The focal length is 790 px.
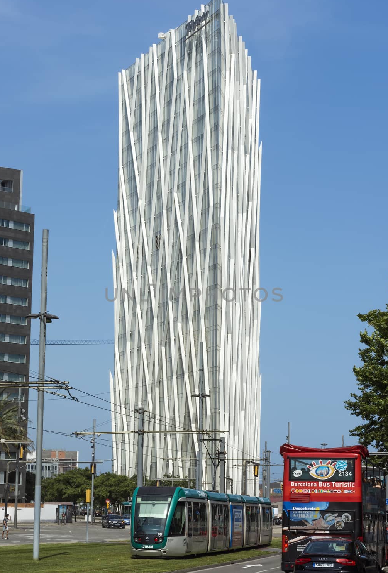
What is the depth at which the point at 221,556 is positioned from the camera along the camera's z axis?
37900mm

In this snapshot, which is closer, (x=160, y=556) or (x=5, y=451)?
(x=160, y=556)

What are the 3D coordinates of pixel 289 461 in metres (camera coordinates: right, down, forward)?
(3.11, 5.70, 25.60)

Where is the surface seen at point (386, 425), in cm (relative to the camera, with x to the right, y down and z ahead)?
(799, 579, 3266)

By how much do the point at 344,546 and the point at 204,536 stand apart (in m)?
17.0

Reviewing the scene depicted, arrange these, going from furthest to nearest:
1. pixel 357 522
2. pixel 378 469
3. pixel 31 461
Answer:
1. pixel 31 461
2. pixel 378 469
3. pixel 357 522

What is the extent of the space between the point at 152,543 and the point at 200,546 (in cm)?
394

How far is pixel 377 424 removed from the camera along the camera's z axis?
3775cm

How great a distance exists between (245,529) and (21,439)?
123 feet

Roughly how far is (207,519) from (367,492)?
42.4ft

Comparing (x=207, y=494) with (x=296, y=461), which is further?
(x=207, y=494)

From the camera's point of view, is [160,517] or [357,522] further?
[160,517]

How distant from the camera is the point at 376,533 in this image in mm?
28161

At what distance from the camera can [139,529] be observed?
3317cm

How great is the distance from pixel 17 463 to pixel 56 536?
263 inches

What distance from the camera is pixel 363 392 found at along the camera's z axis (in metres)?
36.4

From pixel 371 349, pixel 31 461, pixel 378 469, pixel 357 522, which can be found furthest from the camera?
pixel 31 461

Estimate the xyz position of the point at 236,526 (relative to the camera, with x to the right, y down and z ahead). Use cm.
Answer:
(235, 1319, 4312)

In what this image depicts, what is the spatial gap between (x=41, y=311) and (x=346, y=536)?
15230 mm

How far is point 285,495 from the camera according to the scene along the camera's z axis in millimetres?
25312

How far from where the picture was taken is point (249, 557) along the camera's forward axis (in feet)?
125

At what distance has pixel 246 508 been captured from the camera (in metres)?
45.5

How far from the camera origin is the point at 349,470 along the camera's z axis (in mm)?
24666
